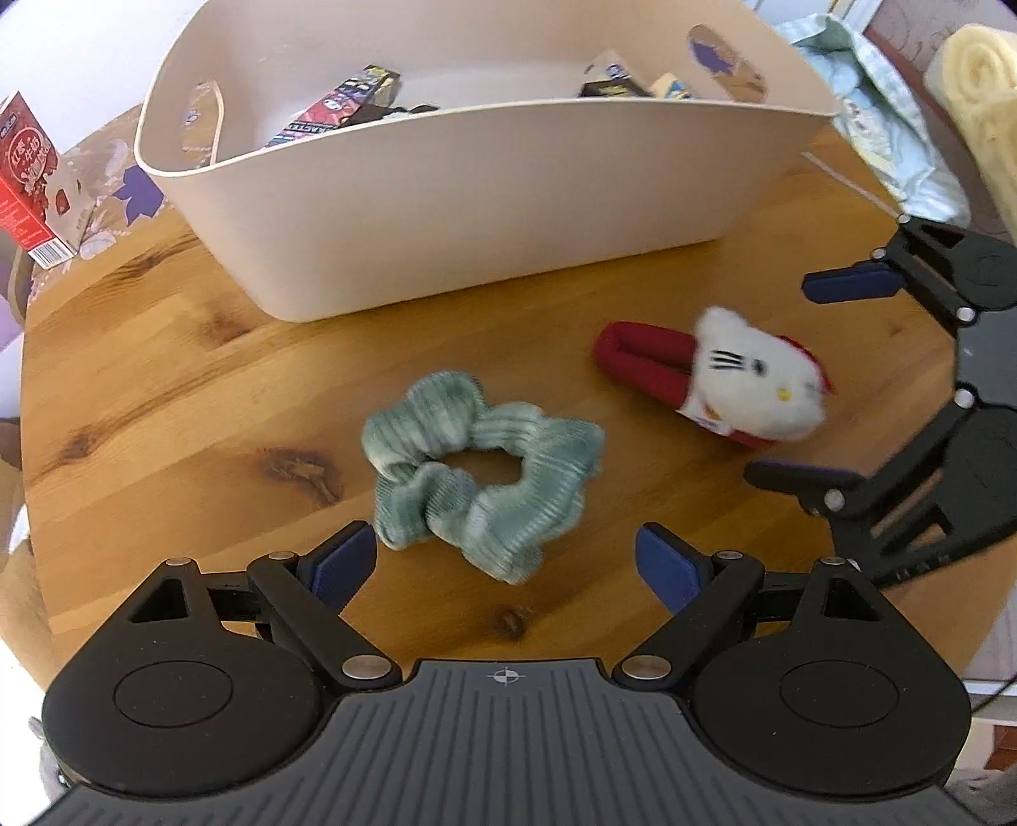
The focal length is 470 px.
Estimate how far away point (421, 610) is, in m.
0.16
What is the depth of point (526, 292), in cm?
20.8
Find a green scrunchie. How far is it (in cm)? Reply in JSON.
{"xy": [499, 526], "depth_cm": 15.6}
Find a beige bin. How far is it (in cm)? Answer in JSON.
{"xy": [520, 179], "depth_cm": 14.0}
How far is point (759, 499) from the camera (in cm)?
19.1
